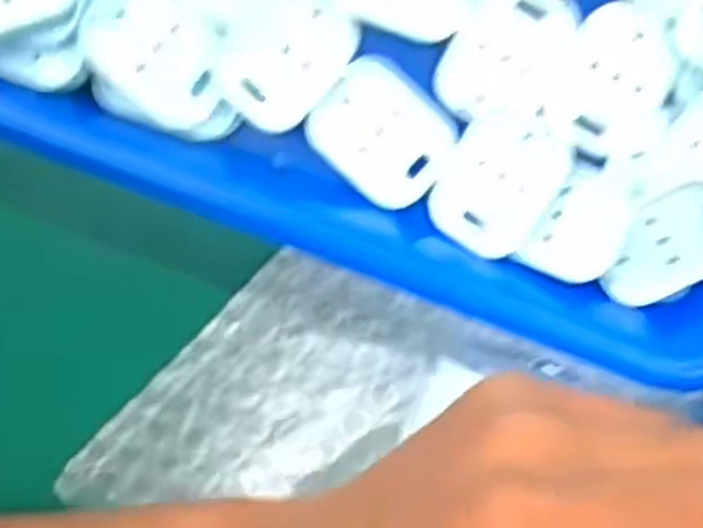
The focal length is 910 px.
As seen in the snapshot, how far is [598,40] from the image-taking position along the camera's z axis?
24.7cm

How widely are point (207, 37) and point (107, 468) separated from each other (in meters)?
0.13

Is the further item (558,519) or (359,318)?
(359,318)

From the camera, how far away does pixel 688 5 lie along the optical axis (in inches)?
9.57

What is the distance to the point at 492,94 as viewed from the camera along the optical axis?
253mm

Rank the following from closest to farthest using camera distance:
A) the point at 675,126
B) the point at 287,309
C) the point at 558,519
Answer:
the point at 558,519 → the point at 675,126 → the point at 287,309

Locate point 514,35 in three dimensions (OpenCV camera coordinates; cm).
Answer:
(4.5, -6.3, 24.9)

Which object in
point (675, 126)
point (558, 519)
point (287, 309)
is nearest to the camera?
point (558, 519)

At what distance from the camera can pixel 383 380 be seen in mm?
266

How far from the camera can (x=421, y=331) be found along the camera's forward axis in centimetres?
26.7

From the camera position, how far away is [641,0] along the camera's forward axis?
0.24 metres

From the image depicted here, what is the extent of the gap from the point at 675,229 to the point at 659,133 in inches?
1.04

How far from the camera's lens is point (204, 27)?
9.68 inches

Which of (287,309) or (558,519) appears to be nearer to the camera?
(558,519)

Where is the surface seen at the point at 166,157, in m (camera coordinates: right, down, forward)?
(-0.051, -0.029, 0.251)

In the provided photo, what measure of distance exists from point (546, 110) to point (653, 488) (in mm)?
128

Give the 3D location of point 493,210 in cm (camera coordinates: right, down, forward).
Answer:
(4.0, -1.5, 25.1)

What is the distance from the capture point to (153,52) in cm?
24.4

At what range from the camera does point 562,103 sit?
249mm

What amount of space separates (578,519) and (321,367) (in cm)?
13.3

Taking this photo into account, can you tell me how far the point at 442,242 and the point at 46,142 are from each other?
10.9 centimetres

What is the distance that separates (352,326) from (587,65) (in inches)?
3.91

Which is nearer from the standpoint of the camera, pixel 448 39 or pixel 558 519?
pixel 558 519
